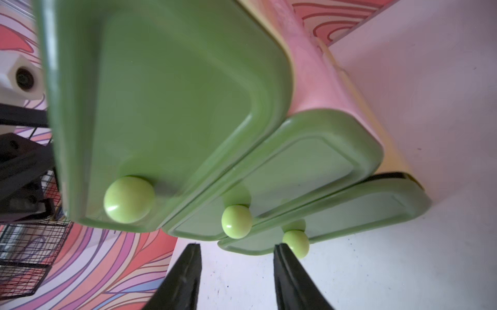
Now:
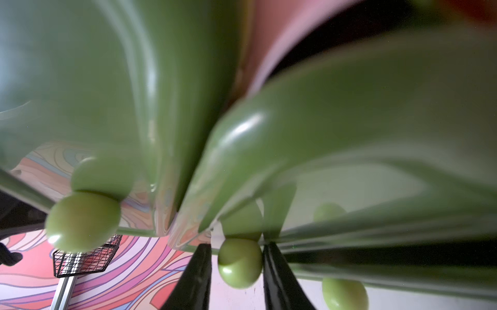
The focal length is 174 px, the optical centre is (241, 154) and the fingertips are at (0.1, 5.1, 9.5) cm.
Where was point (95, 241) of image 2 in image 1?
[140, 213]
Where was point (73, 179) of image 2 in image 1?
[125, 166]
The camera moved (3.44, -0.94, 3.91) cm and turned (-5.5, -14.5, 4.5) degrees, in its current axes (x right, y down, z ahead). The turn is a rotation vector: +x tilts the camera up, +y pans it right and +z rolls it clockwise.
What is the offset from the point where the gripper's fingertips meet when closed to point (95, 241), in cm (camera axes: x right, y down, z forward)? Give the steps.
Match in image 1: (140, 213)
Lens distortion: small
With the camera's turn undone = (140, 213) rotated by (5.5, 14.5, -4.5) degrees = (198, 195)
Disparity in x = 198 - 95 = 103 px
Pixels from centre = 198 - 241 = -43 px
Depth = (focal length * move right - pixels from centre * move ahead) / disparity = (174 * 3.44 - (-43) * 3.91) / 103 = (598.56 - (-168.13)) / 103 = 766.69 / 103 = 7.4 cm
Right of the camera ≈ -6.3 cm
Down from the camera ≈ 3.5 cm
Offset = (right, down, depth) - fingertips = (-6.3, 3.5, 7.4) - (0.1, 5.1, 9.5) = (-6.4, -1.6, -2.1) cm
Between the fingers? no
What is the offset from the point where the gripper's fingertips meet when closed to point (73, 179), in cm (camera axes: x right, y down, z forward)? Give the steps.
Match in image 1: (125, 166)
Lens distortion: small
With the camera's turn undone = (125, 166) rotated by (5.5, 14.5, -4.5) degrees = (181, 155)
Disparity in x = 181 - 73 = 108 px
Pixels from centre = 181 - 241 = -60 px
Depth = (focal length * move right - pixels from centre * move ahead) / disparity = (174 * 3.44 - (-60) * 3.91) / 108 = (598.56 - (-234.6)) / 108 = 833.16 / 108 = 7.7 cm
Right of the camera = (x - centre x) * depth / focal length = (73 - 241) * 7.7 / 174 = -7.4 cm
Down from the camera = (y - centre y) * depth / focal length = (179 - 154) * 7.7 / 174 = 1.1 cm
Offset = (right, down, depth) - fingertips = (-7.4, 1.1, 7.7) - (0.1, 5.1, 9.5) = (-7.5, -4.0, -1.8) cm
Between the fingers? no
